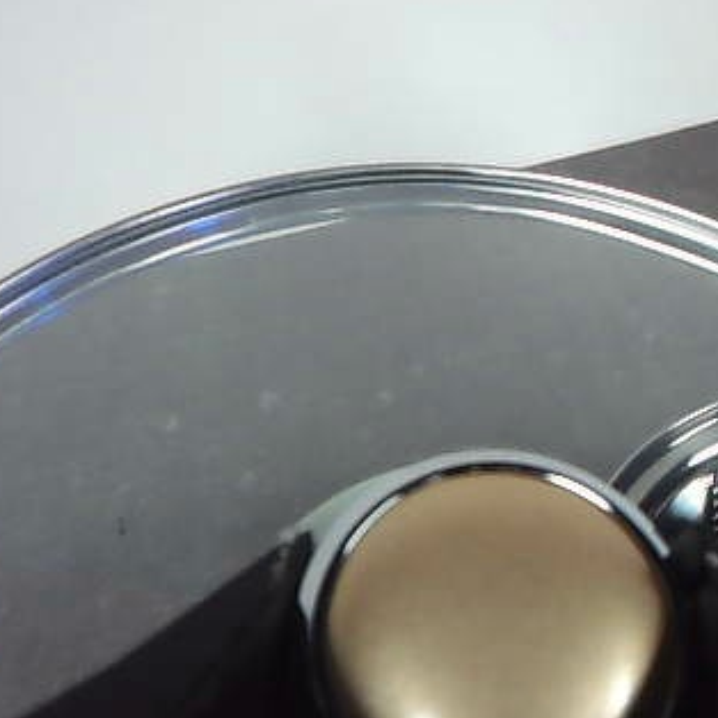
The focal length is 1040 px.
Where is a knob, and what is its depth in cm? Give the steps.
Pixel: (492, 650)
Edges: (305, 655), (689, 655)
Size in the image = 689 - 305 = 384 px
Real size ≈ 4.0 cm
Distance from the camera = focal length × real size / size in the image = 1040 × 4.0 / 384 = 10.8 cm
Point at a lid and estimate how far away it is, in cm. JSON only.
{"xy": [433, 488], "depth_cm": 11.5}
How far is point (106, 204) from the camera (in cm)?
79.7
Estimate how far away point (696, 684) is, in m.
0.111
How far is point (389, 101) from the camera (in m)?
0.794
